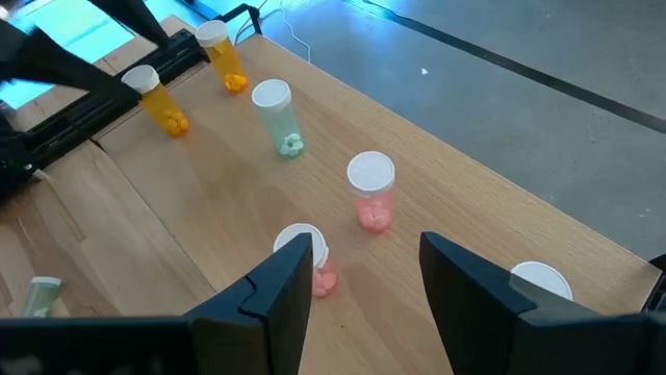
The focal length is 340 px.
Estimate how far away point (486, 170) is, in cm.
24.8
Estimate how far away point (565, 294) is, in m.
0.140
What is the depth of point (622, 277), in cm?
20.0
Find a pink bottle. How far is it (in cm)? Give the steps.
Position in the image: (370, 168)
Edges: (354, 192), (391, 192)
Apparent size = 391 − 354 = 37 px
Actual size ≈ 2.1 cm
Depth = focal length × actual size / apparent size = 340 × 2.1 / 37 = 19.3 cm
